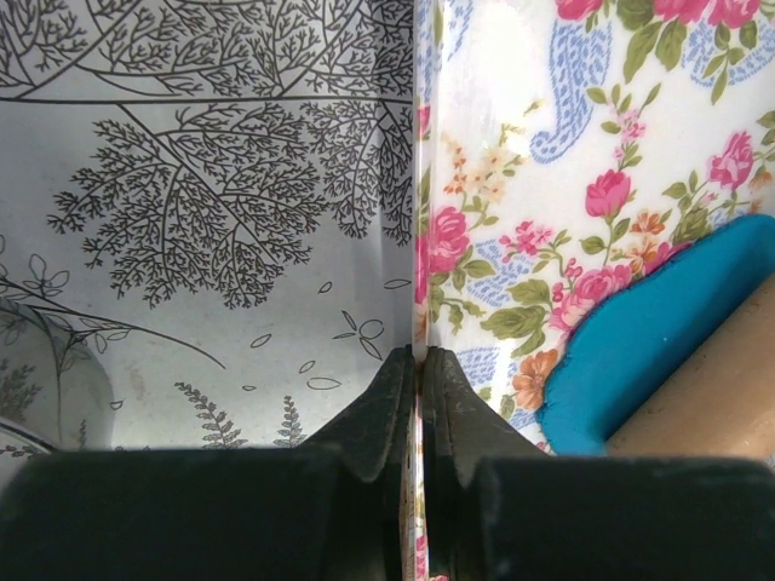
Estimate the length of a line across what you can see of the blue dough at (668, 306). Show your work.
True span: about 10.6 cm
Opposite edges: (545, 436), (755, 215)
Apparent span = sqrt((755 - 545)^2 + (436 - 215)^2) = 305 px
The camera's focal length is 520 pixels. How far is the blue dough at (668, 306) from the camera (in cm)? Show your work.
Depth = focal length * true span / apparent span = 520 * 10.6 / 305 = 18.1 cm
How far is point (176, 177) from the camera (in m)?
0.107
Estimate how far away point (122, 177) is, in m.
0.103
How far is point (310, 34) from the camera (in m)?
0.104
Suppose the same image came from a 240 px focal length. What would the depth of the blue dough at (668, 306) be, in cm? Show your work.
Depth = focal length * true span / apparent span = 240 * 10.6 / 305 = 8.3 cm
